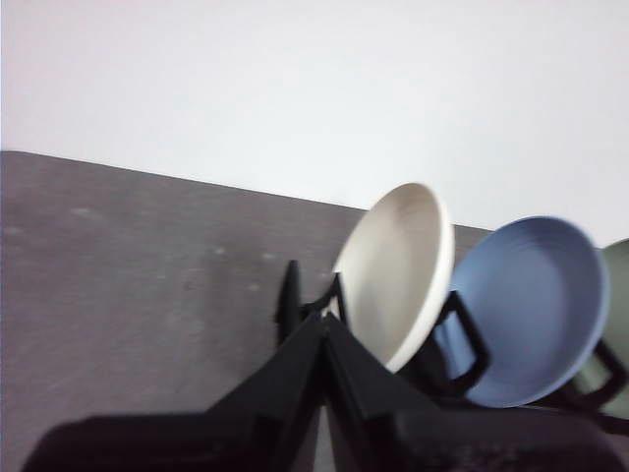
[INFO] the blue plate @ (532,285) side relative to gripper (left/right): right
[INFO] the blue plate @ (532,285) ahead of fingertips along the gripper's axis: 31.7 cm
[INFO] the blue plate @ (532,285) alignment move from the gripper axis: right by 21.9 cm, down by 14.2 cm
